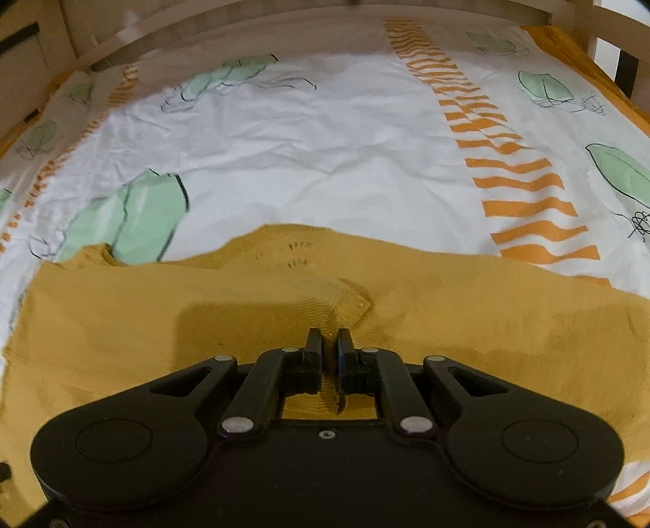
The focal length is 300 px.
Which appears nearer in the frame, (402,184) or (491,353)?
(491,353)

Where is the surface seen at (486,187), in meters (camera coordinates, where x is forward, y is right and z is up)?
(0.226, 0.134, 0.068)

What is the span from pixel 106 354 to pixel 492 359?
0.257m

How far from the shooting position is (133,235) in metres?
0.261

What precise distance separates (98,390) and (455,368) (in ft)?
0.727

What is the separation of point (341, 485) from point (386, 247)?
0.170 metres

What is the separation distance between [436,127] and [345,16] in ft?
2.098

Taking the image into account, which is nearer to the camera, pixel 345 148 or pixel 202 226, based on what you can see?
pixel 202 226

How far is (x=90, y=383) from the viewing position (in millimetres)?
160

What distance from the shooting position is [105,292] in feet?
0.692

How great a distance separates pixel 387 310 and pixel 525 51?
73.7 cm

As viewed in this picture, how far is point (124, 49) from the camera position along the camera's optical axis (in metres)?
0.704

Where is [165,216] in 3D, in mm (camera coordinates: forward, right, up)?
(258, -155, 49)

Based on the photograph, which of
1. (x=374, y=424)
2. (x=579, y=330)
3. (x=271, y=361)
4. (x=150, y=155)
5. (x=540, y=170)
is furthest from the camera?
(x=150, y=155)

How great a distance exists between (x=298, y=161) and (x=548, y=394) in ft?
0.885

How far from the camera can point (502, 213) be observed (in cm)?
20.8

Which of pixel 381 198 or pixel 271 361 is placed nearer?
pixel 271 361

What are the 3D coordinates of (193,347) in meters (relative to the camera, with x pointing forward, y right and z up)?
(0.170, -0.083, -0.050)

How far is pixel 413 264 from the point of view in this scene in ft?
0.618

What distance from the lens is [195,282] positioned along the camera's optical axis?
0.200 m

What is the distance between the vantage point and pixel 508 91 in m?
0.345

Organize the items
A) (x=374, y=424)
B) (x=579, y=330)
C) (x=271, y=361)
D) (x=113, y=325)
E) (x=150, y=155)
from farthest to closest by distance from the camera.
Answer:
1. (x=150, y=155)
2. (x=113, y=325)
3. (x=579, y=330)
4. (x=271, y=361)
5. (x=374, y=424)

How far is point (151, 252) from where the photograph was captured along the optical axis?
0.239 meters
